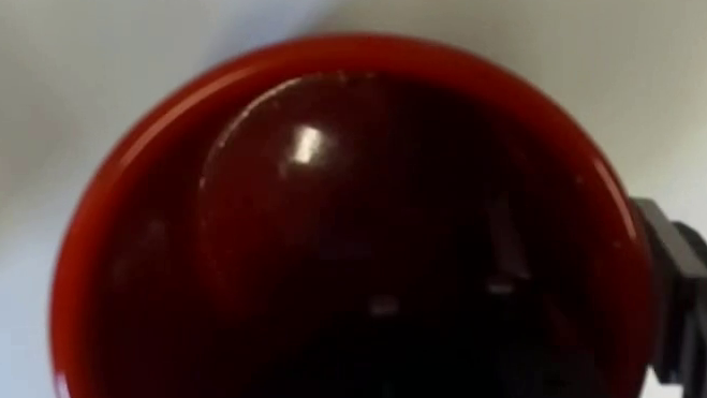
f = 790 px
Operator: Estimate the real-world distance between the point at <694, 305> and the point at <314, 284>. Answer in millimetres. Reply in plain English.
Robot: About 93mm.
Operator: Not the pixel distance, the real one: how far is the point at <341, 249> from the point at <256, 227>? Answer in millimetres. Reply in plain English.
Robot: They're about 21mm apart.
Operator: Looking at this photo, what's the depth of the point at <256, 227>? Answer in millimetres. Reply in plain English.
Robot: 190mm.
